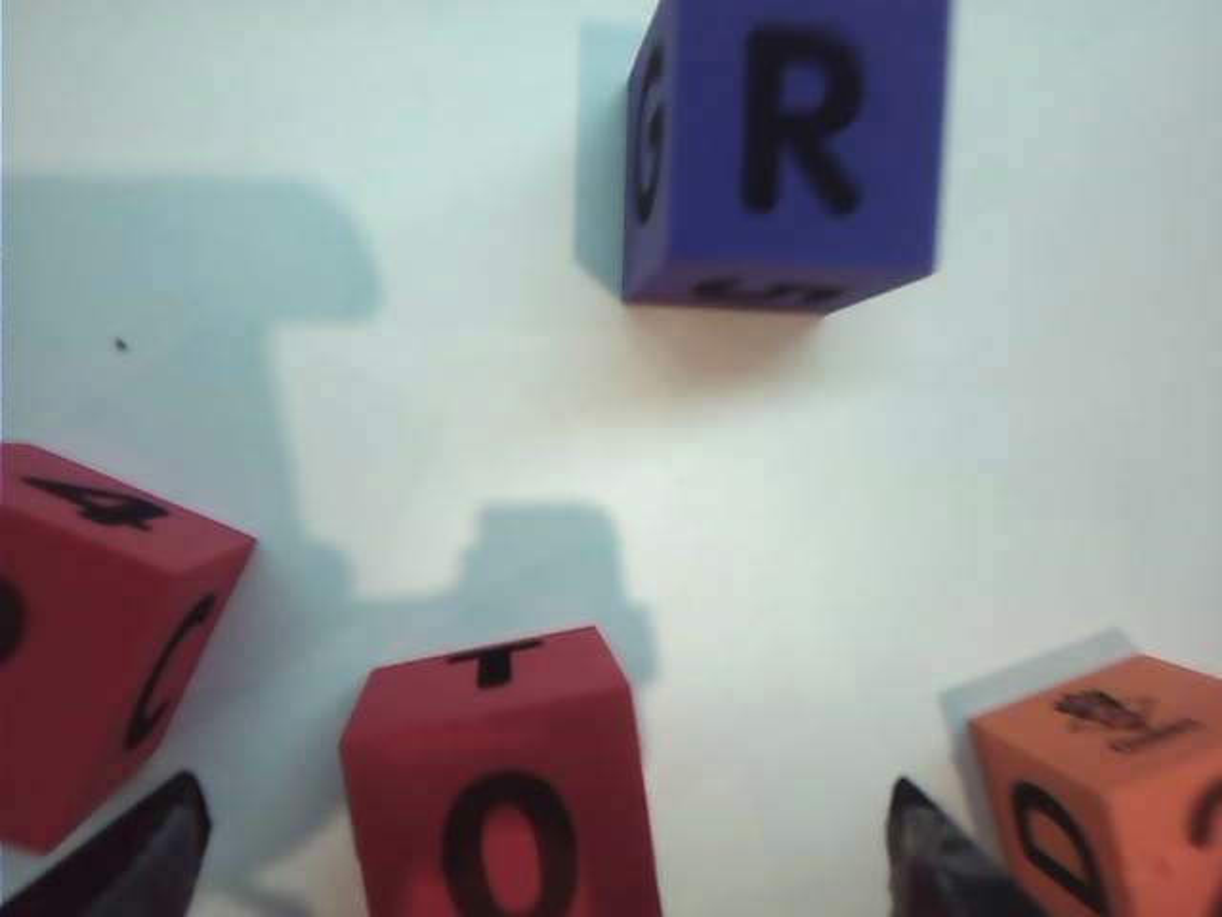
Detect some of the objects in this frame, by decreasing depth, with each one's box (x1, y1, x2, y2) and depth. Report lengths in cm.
orange letter cube: [972, 657, 1222, 917], 17.3 cm
blue letter cube: [622, 0, 949, 311], 15.1 cm
red letter cube: [342, 629, 661, 917], 15.0 cm
red letter cube: [0, 443, 254, 852], 13.8 cm

